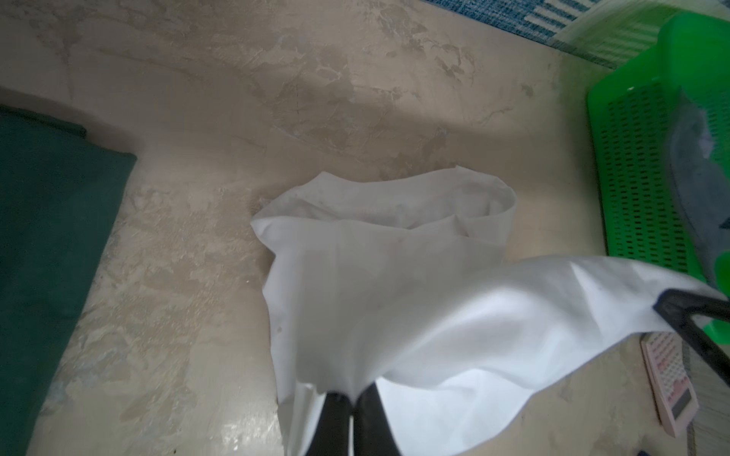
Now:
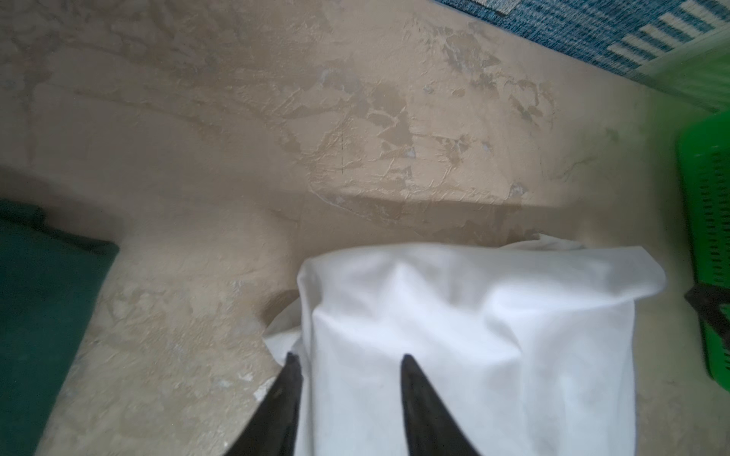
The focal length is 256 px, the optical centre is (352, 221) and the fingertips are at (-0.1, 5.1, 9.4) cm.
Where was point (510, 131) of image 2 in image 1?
[436, 85]
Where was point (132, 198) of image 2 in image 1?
[143, 126]
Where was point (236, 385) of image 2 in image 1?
[223, 259]
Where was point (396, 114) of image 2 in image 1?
[339, 70]
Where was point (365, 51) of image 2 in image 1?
[313, 20]
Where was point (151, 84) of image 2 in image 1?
[151, 45]
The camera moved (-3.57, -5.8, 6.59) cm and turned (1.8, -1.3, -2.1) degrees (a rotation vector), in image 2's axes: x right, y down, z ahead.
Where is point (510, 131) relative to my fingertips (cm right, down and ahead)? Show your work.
Same point in image 1: (436, 85)
Lens distortion: small
Corrected for the turn = (436, 85) rotated by (-1.8, 1.3, 2.1) degrees = (446, 97)
Parallax in x = 446 − 510 = -64 px
Pixels from centre = 446 − 352 = 94 px
Depth = (focal length × move right − pixels from centre × move ahead) / parallax = (256 × (-3.57) − 94 × 6.59) / (-64) = (-913.92 − 619.46) / (-64) = -1533.38 / (-64) = 24.0 cm
Right of the camera ≈ 14.9 cm
Down from the camera ≈ -7.9 cm
Offset = (right, down, depth) − fingertips = (14.9, -7.9, 24.0) − (-0.1, 5.1, 9.4) = (15.0, -13.0, 14.6) cm
Is that point where the fingertips would close? no
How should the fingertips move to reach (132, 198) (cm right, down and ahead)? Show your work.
Same point in image 1: (143, 126)
Lens distortion: small, but non-square pixels can throw off triangulation
Depth by eye ≈ 14.3 cm
Right of the camera = (x − centre x) × depth / focal length = (132 − 352) × 14.3 / 256 = -12.3 cm
Down from the camera = (y − centre y) × depth / focal length = (198 − 221) × 14.3 / 256 = -1.3 cm
Offset = (right, down, depth) − fingertips = (-12.3, -1.3, 14.3) − (-0.1, 5.1, 9.4) = (-12.2, -6.4, 4.9) cm
Is that point where the fingertips would close? no
